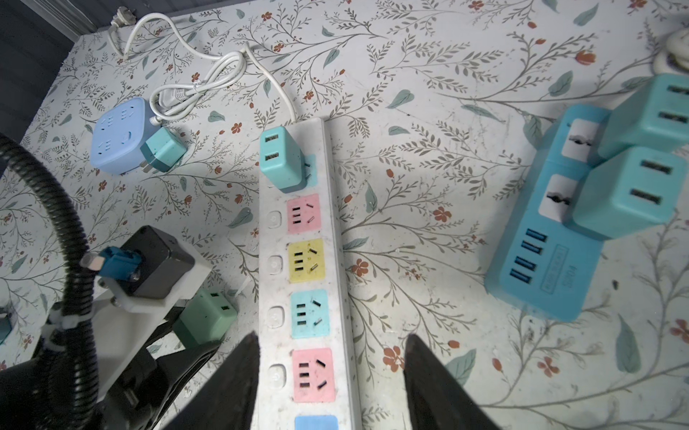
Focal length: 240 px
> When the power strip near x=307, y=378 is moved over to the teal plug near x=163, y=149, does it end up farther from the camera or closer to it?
farther
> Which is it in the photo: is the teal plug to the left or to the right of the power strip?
left
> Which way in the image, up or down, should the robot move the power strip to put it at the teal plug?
up
